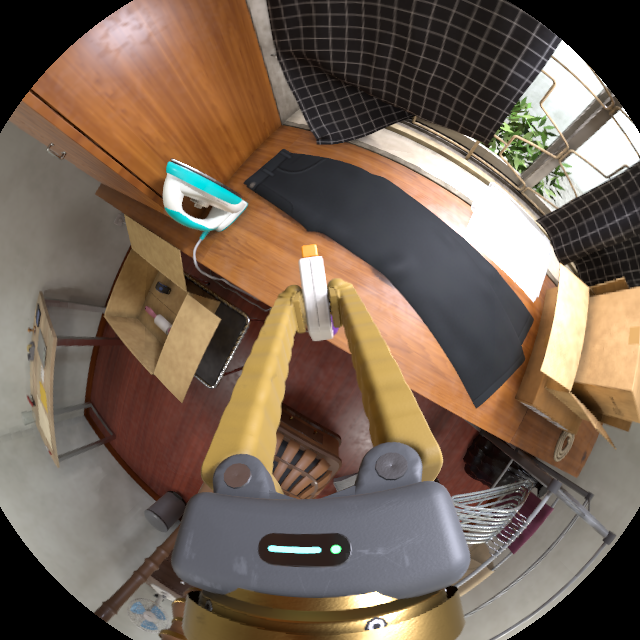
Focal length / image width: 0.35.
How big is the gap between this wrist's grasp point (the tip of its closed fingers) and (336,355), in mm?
1055

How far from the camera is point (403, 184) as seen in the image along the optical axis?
0.507 metres

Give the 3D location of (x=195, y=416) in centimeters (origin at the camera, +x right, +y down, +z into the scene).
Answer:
(-87.0, 67.4, 129.3)

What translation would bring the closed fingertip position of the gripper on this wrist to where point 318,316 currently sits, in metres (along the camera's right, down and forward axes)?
(0.002, 0.016, -0.021)

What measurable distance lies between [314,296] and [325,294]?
0.011 meters

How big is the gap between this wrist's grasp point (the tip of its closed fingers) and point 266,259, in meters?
0.335

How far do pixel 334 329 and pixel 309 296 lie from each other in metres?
0.133

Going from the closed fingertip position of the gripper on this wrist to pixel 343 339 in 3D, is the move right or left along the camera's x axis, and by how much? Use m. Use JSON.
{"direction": "right", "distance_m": 0.055}

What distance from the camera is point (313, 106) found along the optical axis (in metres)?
0.441

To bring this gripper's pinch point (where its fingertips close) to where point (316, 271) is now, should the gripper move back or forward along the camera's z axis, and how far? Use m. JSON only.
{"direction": "back", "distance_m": 0.020}

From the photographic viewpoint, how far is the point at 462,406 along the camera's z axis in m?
0.457

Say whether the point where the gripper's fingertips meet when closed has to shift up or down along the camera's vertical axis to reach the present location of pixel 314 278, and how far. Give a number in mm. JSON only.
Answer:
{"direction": "up", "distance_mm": 21}

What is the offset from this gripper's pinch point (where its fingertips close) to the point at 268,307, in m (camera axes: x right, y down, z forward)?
(-0.304, -0.056, 1.073)

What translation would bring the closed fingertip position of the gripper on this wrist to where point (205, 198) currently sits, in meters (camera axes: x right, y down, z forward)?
(-0.249, -0.249, 0.164)

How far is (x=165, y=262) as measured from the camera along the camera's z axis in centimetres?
60.2

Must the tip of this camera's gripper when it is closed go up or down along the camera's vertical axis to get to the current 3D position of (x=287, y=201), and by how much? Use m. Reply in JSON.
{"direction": "up", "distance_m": 0.281}

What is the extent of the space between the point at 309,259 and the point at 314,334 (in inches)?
2.92

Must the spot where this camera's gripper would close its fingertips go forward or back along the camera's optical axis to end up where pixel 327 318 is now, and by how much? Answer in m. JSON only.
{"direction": "back", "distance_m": 0.021}

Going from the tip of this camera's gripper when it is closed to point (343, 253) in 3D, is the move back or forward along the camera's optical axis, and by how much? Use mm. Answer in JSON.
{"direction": "forward", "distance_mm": 271}

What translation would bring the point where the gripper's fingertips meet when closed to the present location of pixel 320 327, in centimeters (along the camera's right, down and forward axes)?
(0.4, 2.6, -1.9)
